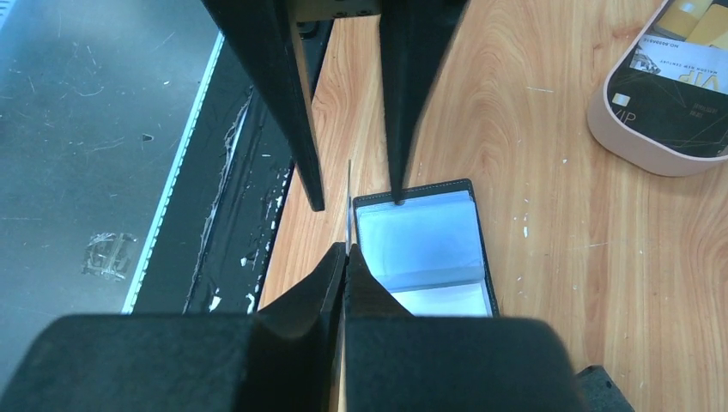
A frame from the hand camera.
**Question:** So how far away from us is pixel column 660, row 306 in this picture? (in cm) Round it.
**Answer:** It's roughly 27 cm from the lens.

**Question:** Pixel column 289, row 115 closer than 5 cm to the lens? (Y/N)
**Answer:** N

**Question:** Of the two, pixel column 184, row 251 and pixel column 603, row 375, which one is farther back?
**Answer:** Pixel column 184, row 251 is the more distant one.

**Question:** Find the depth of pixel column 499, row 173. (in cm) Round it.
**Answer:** It's about 32 cm away.

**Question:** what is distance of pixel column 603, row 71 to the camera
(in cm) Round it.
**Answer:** Close to 32 cm.

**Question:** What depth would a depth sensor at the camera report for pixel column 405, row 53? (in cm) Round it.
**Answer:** Looks like 11 cm.

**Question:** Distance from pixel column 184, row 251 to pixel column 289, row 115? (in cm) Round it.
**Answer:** Roughly 28 cm in a straight line.

